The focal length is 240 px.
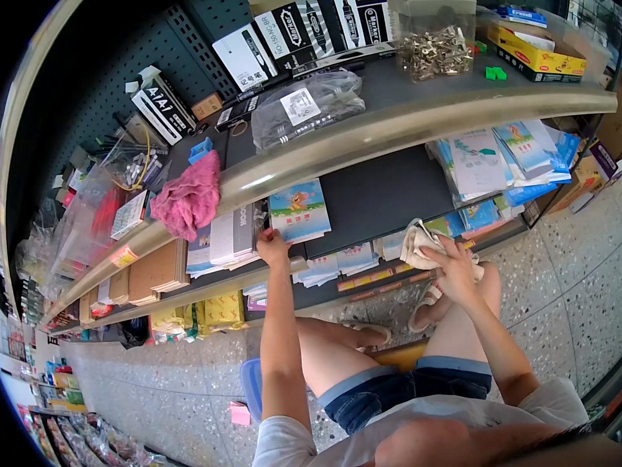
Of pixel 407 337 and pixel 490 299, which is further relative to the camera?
pixel 407 337

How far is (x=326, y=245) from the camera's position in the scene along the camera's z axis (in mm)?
578

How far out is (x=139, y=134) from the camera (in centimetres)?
38.0

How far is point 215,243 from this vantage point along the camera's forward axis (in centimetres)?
60.0

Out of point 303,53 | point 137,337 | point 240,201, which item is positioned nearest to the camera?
point 240,201

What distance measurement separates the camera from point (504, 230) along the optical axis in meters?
0.797

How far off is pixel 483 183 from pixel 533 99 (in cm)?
28.5

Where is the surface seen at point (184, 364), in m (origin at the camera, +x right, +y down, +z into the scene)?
(-0.855, 0.835, 1.224)

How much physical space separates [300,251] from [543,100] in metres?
0.616

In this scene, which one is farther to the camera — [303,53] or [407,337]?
[407,337]

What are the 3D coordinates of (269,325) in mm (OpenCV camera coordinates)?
(-80, 169, 417)

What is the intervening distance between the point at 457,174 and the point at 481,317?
347 mm

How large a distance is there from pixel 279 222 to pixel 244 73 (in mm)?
364

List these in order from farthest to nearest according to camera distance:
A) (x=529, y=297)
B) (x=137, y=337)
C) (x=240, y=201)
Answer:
(x=137, y=337) → (x=529, y=297) → (x=240, y=201)

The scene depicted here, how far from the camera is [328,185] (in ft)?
2.079

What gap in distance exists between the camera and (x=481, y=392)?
37.6cm

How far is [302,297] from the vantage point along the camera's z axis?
3.165 feet

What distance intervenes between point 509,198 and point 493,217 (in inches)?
17.50

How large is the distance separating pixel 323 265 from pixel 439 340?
548mm

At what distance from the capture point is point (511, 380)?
24.2cm

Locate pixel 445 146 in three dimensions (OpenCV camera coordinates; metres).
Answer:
(0.341, -0.229, 0.519)

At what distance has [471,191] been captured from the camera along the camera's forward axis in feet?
1.534
